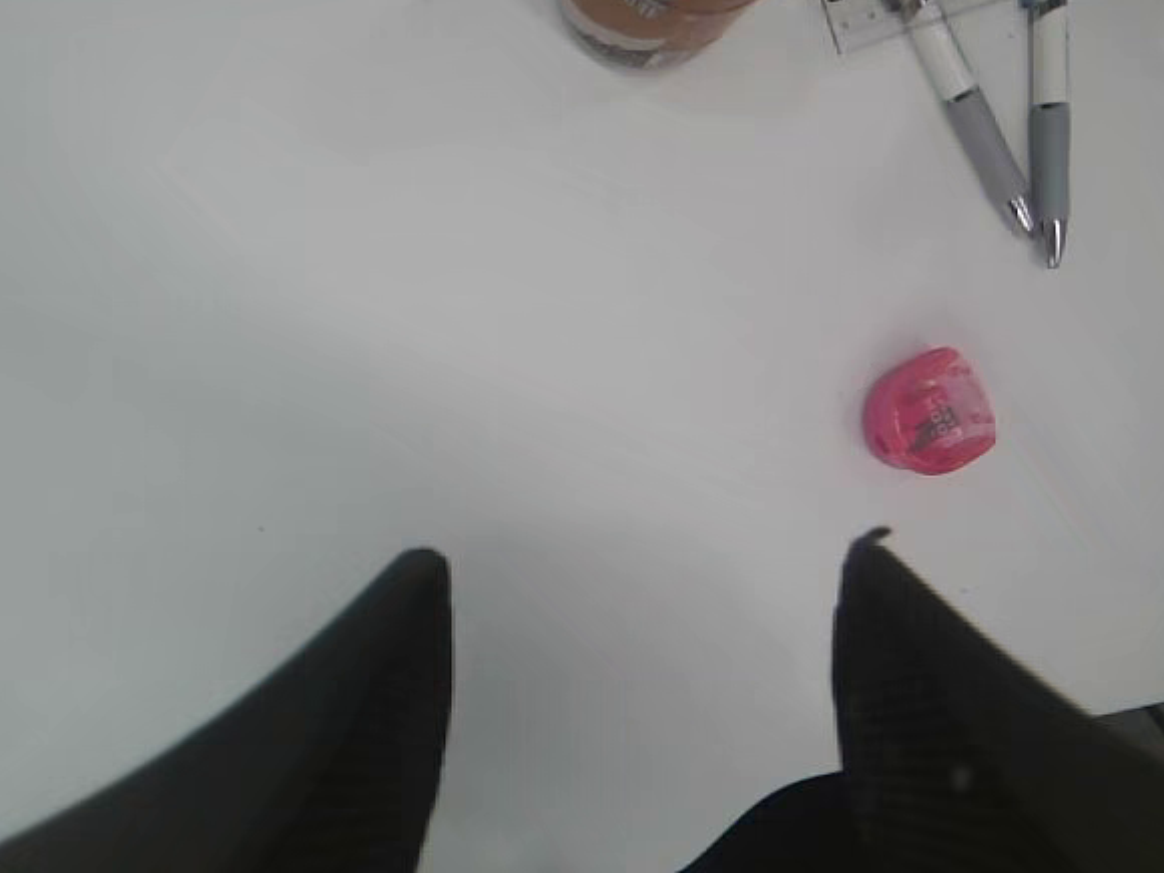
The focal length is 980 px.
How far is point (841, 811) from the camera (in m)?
0.339
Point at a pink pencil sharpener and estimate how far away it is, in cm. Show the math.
Position in the image: (928, 412)
Edges: (869, 447), (982, 390)
Span in pixels = √((982 - 869)² + (447 - 390)²) = 127 px
Real span ≈ 4.1 cm
Depth = focal length × real span / span in pixels = 980 × 4.1 / 127 = 31.6 cm
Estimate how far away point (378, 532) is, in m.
0.299
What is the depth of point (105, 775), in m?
0.282
